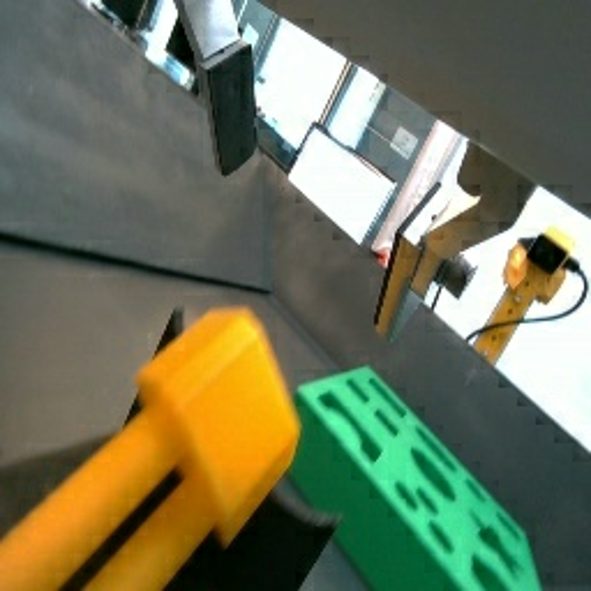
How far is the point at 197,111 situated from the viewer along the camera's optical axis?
20.87 inches

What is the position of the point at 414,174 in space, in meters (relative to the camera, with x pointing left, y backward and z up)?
(-1.313, -3.755, 0.951)

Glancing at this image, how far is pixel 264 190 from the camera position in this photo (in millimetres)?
683

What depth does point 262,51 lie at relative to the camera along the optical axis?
4655mm

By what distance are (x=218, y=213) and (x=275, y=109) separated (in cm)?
433.9

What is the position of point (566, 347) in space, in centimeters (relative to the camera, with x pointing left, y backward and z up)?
(-187.4, -240.4, -26.3)

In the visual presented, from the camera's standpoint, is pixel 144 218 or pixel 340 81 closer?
pixel 144 218

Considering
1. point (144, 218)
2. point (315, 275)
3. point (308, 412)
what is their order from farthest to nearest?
point (315, 275) > point (144, 218) > point (308, 412)

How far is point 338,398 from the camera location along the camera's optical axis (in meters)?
0.343

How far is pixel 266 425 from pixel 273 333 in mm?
376

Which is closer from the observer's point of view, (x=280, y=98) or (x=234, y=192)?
(x=234, y=192)

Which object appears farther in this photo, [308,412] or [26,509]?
[308,412]

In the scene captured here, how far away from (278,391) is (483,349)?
1.754 ft

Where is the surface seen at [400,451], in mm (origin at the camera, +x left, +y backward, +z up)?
(-108, -347, -113)

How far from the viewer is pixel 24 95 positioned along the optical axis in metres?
0.305

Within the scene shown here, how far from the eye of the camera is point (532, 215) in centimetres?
236.8

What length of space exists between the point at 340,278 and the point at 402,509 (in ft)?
1.261

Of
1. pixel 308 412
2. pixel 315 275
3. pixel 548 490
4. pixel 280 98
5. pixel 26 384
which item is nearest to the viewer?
pixel 26 384

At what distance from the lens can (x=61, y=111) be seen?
334 millimetres

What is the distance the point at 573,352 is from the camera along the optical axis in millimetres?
2385

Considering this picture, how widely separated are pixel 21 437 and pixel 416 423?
408mm

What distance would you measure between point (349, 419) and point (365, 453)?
2.7 centimetres

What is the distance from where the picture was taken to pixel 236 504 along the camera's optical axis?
0.135 m
